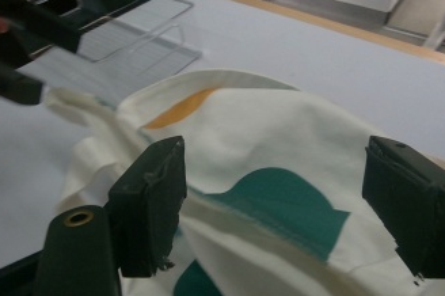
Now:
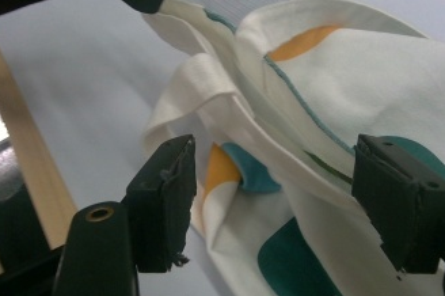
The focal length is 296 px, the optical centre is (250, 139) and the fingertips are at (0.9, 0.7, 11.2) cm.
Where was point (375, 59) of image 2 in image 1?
[242, 110]
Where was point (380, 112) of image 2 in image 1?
[251, 151]
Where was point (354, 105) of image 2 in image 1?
[230, 149]
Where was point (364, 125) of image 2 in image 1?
[240, 164]
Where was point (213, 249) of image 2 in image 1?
[129, 293]
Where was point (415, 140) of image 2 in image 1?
[283, 167]
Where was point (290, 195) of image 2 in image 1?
[190, 239]
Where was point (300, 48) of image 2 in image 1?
[187, 110]
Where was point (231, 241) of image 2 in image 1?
[146, 283]
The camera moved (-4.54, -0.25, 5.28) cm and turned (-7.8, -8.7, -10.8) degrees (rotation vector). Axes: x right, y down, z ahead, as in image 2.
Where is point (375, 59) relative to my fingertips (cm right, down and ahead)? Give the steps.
Same point in image 1: (242, 110)
Lens distortion: small
Corrected for the turn = (242, 110) rotated by (7.8, 8.7, 10.8) degrees = (297, 72)
Shift in x = 297 - 375 = -78 px
Pixels from centre = 297 - 250 = 47 px
Depth = (focal length * move right - pixels from centre * move ahead) / shift = (296 * (-4.54) - 47 * 5.28) / (-78) = (-1343.84 - 248.16) / (-78) = -1592 / (-78) = 20.4 cm
Right of the camera = (x - centre x) * depth / focal length = (375 - 250) * 20.4 / 296 = 8.6 cm
Down from the camera = (y - centre y) * depth / focal length = (59 - 139) * 20.4 / 296 = -5.5 cm
Offset = (right, down, depth) - fingertips = (8.6, -5.5, 20.4) - (0.9, 0.7, 11.2) = (7.7, -6.2, 9.2) cm
Between the fingers? no
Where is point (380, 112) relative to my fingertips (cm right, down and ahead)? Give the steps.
Same point in image 1: (251, 151)
Lens distortion: small
Corrected for the turn = (251, 151) rotated by (7.8, 8.7, 10.8) degrees = (298, 115)
Shift in x = 298 - 380 = -82 px
Pixels from centre = 298 - 250 = 48 px
Depth = (focal length * move right - pixels from centre * move ahead) / shift = (296 * (-4.54) - 48 * 5.28) / (-82) = (-1343.84 - 253.44) / (-82) = -1597.28 / (-82) = 19.5 cm
Right of the camera = (x - centre x) * depth / focal length = (380 - 250) * 19.5 / 296 = 8.6 cm
Down from the camera = (y - centre y) * depth / focal length = (112 - 139) * 19.5 / 296 = -1.8 cm
Offset = (right, down, depth) - fingertips = (8.6, -1.8, 19.5) - (0.9, 0.7, 11.2) = (7.7, -2.5, 8.3) cm
Between the fingers? no
